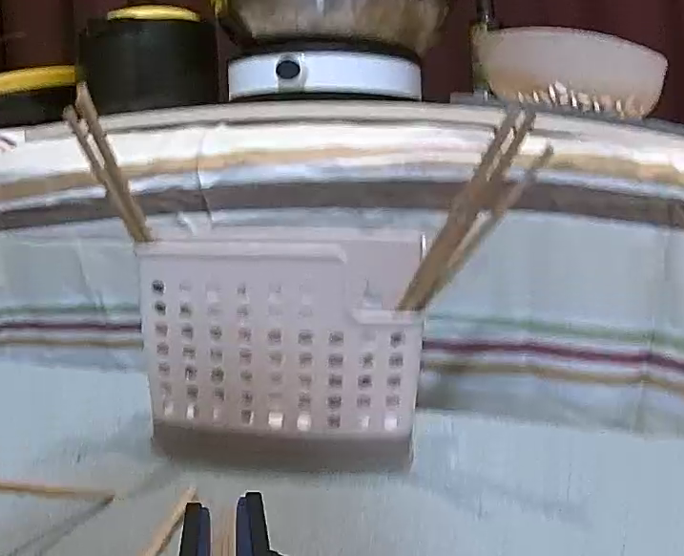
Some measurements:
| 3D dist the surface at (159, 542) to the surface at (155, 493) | 54 mm |
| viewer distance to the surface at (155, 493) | 330 mm |
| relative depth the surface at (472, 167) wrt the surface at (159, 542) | 229 mm |
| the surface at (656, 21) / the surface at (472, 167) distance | 729 mm |
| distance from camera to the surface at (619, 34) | 923 mm |
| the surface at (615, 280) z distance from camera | 500 mm |
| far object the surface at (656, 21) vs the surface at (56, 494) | the surface at (656, 21) |
